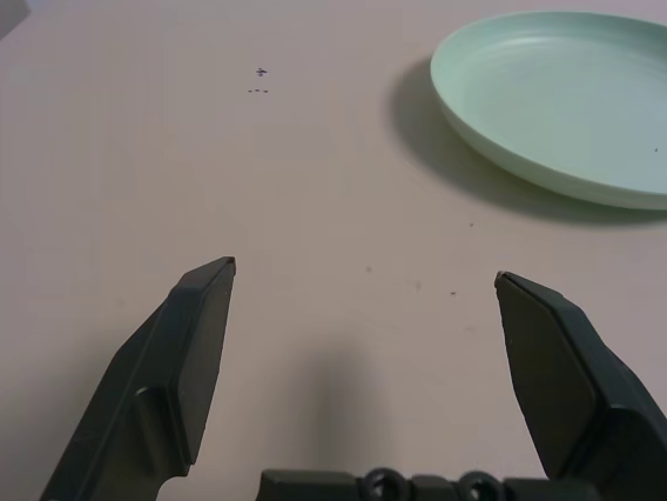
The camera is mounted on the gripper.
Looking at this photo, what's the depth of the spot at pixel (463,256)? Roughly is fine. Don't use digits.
Two hundred five millimetres

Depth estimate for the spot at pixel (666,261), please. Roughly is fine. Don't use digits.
One hundred ninety-eight millimetres

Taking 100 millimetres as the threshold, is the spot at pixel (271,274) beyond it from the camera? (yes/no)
Yes

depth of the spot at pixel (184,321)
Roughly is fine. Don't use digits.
Ninety-two millimetres

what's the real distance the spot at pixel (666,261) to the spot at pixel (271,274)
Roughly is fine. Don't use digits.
One hundred seventy millimetres

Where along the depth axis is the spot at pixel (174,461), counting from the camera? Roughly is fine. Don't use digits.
Eighty-six millimetres

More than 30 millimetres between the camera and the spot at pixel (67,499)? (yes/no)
Yes

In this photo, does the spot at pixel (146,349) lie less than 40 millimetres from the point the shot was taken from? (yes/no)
No

